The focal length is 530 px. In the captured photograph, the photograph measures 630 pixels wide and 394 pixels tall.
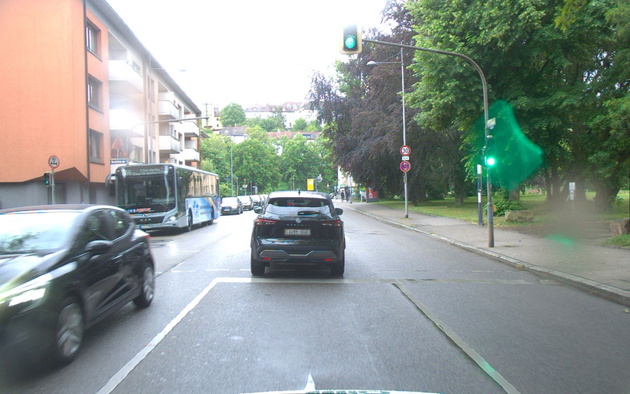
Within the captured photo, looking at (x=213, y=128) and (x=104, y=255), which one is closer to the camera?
(x=104, y=255)

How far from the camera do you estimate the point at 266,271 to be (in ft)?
33.9

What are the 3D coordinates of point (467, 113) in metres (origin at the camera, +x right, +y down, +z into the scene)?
(7.00, -3.64, 25.17)

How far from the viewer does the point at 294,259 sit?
944 cm

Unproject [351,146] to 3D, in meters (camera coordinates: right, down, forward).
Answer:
(3.28, -4.67, 55.54)

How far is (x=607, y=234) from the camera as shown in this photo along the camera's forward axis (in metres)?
16.9

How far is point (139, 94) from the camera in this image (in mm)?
35180

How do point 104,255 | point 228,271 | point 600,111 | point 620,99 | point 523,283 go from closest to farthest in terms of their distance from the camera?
point 104,255
point 523,283
point 228,271
point 620,99
point 600,111

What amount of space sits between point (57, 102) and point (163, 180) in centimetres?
729

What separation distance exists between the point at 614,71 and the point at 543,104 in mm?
3069

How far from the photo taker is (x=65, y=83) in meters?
25.3

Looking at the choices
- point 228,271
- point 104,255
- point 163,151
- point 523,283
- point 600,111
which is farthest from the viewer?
point 163,151

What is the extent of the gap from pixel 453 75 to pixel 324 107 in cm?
3339

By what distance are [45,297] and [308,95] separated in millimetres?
52529

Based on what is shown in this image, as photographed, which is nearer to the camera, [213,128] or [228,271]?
[228,271]

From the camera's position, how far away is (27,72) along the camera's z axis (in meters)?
25.1

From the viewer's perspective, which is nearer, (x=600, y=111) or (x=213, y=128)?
(x=600, y=111)

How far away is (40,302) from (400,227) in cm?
2154

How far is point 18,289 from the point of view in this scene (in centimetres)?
480

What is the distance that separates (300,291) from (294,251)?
2.81 feet

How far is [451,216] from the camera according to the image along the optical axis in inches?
1134

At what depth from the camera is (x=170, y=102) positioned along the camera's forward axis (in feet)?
146

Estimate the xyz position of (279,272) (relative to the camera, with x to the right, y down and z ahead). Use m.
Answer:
(-0.75, 1.39, 9.77)
